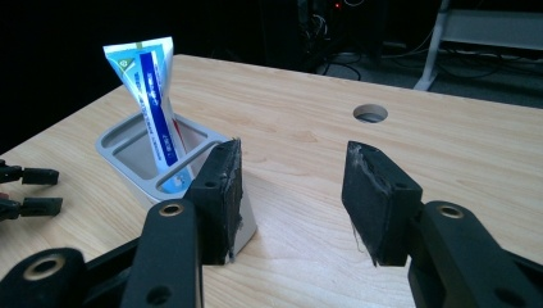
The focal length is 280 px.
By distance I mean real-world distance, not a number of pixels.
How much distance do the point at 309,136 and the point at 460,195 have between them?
7.65 inches

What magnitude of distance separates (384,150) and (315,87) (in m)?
0.191

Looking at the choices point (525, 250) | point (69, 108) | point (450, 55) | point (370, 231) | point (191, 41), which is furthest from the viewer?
point (450, 55)

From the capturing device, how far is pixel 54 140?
1.654 ft

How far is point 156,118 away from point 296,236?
17.7 cm

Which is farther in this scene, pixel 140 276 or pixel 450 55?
pixel 450 55

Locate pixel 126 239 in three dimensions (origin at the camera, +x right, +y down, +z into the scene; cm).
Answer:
(-16.8, 9.9, 32.1)

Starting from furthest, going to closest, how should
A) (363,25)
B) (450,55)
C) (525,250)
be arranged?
(450,55), (363,25), (525,250)

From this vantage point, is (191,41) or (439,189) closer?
(439,189)

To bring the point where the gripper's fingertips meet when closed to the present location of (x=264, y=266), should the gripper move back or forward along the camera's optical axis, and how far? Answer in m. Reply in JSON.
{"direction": "forward", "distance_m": 0.158}

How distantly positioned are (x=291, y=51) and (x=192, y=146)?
1.453 meters

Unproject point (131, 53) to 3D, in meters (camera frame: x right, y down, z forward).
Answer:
(-0.124, -0.089, 0.245)

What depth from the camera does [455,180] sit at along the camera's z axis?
308 millimetres

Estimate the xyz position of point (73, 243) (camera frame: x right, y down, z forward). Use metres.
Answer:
(-0.235, 0.106, 0.329)

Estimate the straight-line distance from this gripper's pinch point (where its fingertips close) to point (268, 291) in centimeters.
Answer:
18.4

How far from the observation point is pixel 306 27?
1730 millimetres

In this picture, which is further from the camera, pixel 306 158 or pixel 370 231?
pixel 306 158

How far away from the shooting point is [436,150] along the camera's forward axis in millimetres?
345

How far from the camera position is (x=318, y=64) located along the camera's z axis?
1842mm

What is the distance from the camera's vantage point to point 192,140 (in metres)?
0.275

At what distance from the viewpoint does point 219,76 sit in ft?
1.934

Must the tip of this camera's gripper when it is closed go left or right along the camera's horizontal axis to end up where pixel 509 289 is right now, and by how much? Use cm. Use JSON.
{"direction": "right", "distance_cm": 3.1}

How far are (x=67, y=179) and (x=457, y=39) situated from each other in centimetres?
168.4

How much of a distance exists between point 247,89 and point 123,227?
319 millimetres

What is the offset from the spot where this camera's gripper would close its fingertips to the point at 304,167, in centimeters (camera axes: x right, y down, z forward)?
(3.4, 1.1, 24.7)

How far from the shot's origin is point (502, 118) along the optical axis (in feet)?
1.206

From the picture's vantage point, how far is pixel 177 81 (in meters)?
0.604
